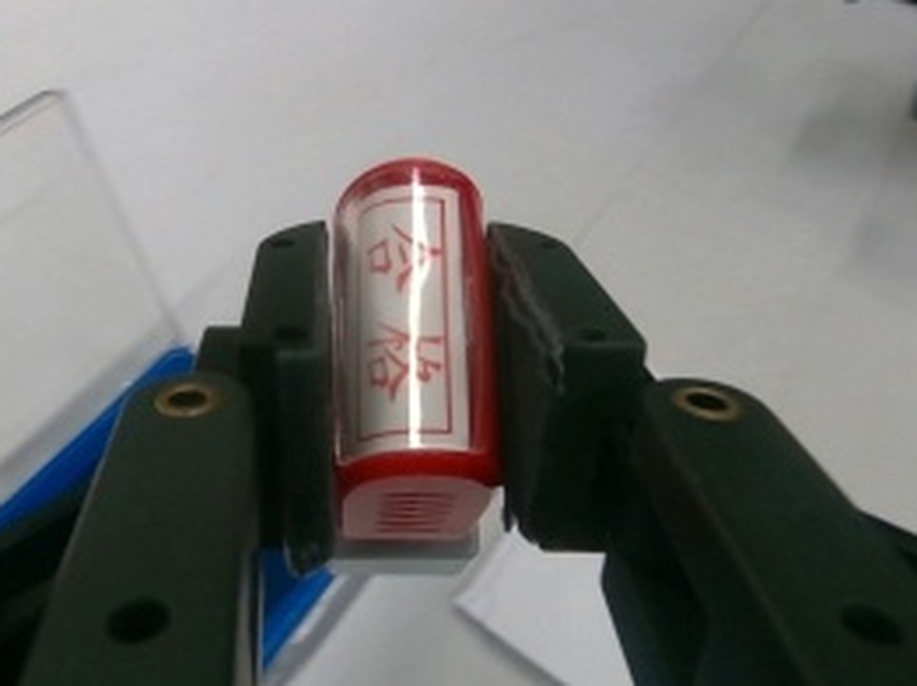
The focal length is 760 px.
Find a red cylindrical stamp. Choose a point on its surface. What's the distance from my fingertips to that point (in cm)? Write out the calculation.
Where the fingertips would meet: at (387, 327), depth: about 10.8 cm
Red cylindrical stamp: at (411, 316), depth: about 10.1 cm
Forward = object depth - fingertip depth = 10.1 - 10.8 = -0.7 cm
Right of the fingertips: about 0.3 cm
Down from the fingertips: about -0.1 cm
Distance = sqrt(forward^2 + right^2 + down^2) = sqrt((-0.7)^2 + 0.3^2 + (-0.1)^2) = 0.8 cm
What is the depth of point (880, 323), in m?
0.29
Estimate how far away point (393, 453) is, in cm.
9.5
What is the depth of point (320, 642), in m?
0.20
